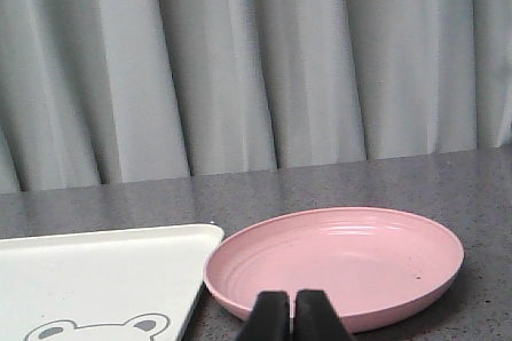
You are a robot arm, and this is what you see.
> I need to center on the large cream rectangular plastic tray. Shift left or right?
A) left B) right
A) left
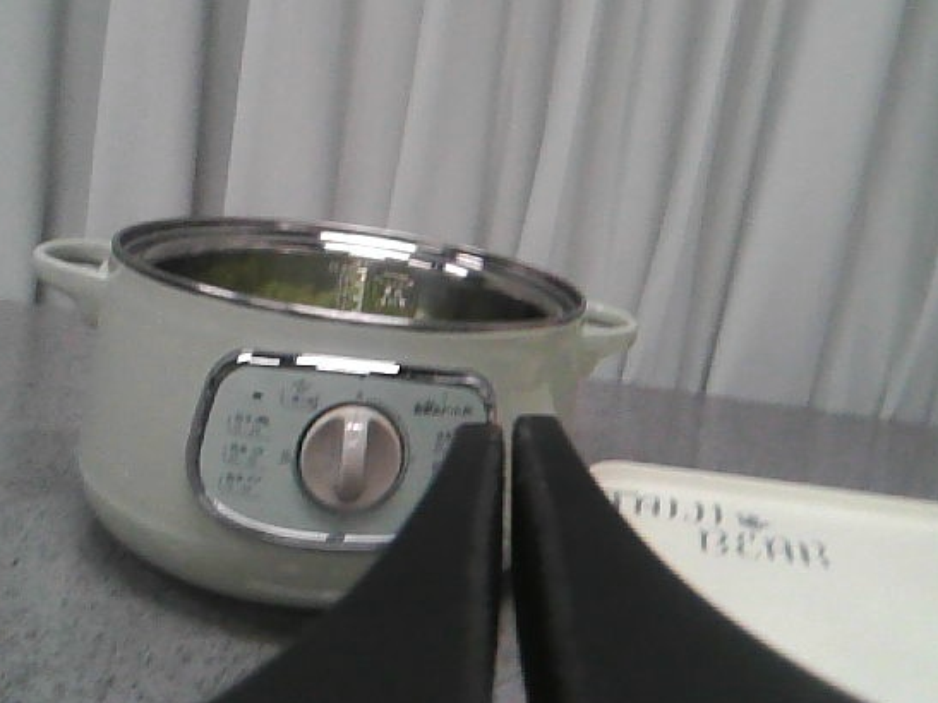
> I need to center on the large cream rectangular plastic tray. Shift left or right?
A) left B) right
B) right
